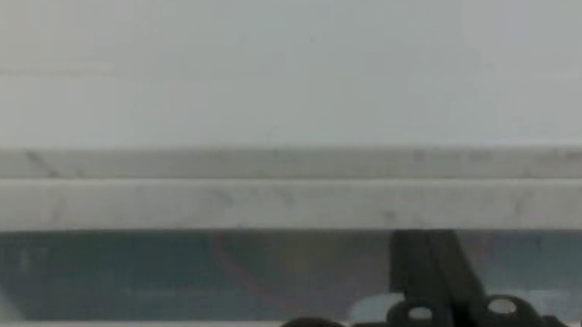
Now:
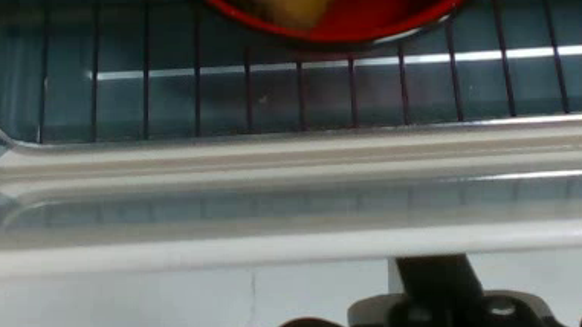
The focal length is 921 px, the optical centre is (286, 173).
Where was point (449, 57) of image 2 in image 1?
hidden
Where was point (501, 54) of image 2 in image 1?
hidden
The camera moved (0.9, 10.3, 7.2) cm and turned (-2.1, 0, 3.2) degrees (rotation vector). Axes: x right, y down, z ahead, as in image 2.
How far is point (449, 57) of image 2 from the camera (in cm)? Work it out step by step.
In image 1: hidden, so can't triangulate
Depth by eye ≈ 45.2 cm
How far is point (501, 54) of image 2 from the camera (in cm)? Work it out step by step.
In image 1: hidden, so can't triangulate
Depth by eye ≈ 45.0 cm
